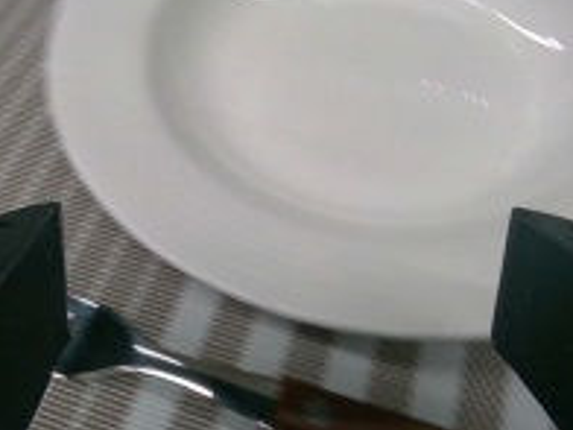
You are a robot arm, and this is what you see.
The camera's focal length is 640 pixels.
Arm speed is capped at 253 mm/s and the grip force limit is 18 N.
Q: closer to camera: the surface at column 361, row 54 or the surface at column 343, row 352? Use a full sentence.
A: Of the surface at column 361, row 54 and the surface at column 343, row 352, the lower depth value goes to the surface at column 343, row 352.
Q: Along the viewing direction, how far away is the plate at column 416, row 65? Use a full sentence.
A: In this image, the depth of the plate at column 416, row 65 is roughly 9.0 inches.
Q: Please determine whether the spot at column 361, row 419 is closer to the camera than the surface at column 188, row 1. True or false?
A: True.
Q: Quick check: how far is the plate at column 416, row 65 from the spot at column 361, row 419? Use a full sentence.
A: Measured point to point, the plate at column 416, row 65 and the spot at column 361, row 419 are 5.0 inches apart.
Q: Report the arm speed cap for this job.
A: The arm speed is capped at 253 mm/s.
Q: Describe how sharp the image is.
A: The image is soft and somewhat blurry, with little fine detail.
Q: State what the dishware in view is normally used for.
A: Serving and eating food.
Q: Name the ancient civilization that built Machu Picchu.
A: The Inca.
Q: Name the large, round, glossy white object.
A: It is a white plate.
